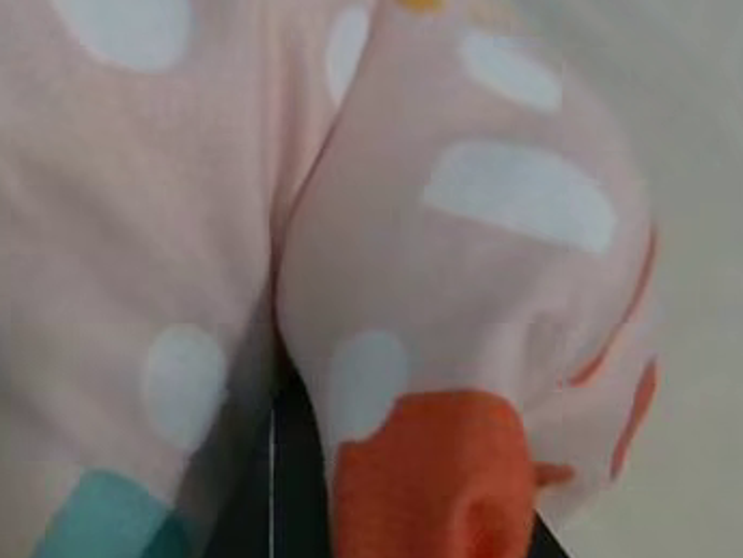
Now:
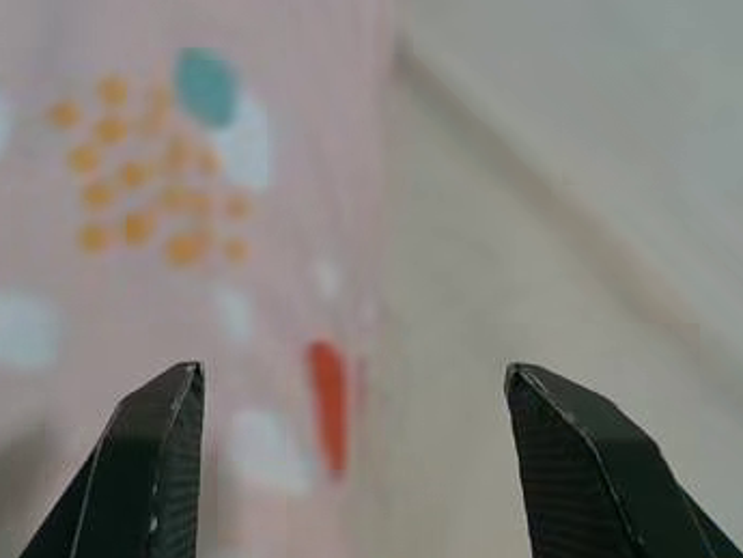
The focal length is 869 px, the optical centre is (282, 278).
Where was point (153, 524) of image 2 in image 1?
on the gripper
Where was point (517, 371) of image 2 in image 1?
on the gripper
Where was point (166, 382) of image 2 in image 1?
on the gripper
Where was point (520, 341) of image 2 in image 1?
out of view
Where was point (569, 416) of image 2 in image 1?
on the gripper
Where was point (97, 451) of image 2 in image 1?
on the gripper
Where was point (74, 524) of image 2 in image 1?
on the gripper
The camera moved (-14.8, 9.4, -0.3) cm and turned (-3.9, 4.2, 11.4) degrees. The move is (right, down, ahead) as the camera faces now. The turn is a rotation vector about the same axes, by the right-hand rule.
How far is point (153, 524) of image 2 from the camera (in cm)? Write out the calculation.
In image 1: it moves with the camera, so can't triangulate
Depth ~ 8.1 cm
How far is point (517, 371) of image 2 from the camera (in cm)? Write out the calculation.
In image 1: it moves with the camera, so can't triangulate
Depth ~ 10.8 cm
